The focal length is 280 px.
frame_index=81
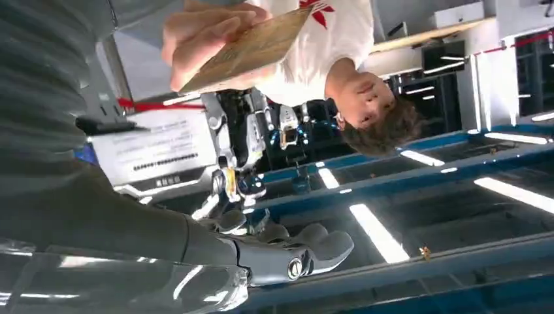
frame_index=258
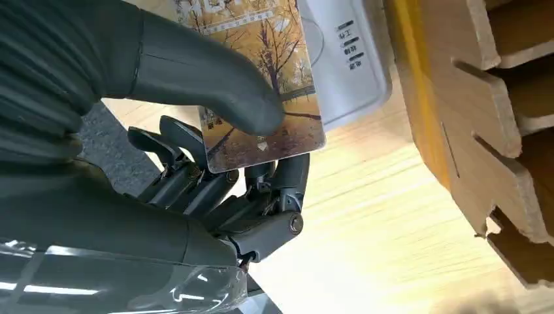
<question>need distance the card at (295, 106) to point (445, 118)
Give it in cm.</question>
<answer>~7 cm</answer>
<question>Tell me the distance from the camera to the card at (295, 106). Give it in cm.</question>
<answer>~12 cm</answer>
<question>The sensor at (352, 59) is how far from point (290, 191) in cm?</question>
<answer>~9 cm</answer>
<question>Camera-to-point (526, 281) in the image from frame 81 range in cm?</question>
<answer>~198 cm</answer>
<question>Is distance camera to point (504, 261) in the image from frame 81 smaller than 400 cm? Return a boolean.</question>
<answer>true</answer>
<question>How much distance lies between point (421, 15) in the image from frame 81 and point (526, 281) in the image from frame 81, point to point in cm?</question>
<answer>~249 cm</answer>
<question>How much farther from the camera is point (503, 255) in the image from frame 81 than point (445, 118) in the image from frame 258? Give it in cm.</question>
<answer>209 cm</answer>
